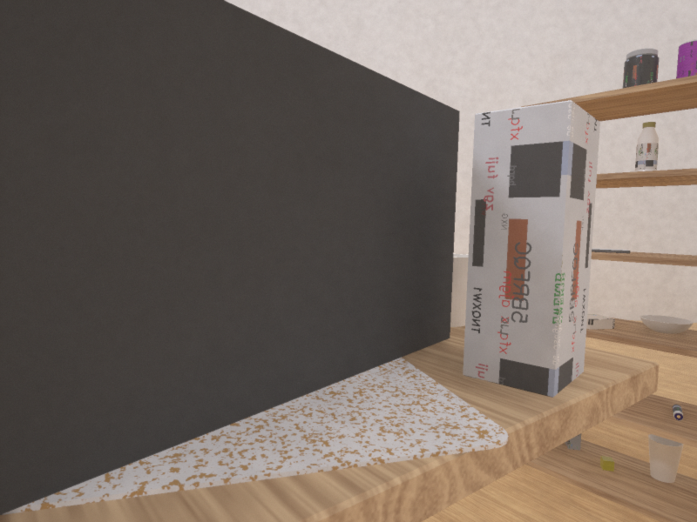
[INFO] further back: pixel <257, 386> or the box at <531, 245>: the box at <531, 245>
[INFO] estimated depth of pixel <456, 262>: 51.0 cm
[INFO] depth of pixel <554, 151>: 30.6 cm
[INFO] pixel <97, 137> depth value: 19.1 cm
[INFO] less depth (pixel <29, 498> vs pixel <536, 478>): pixel <29, 498>
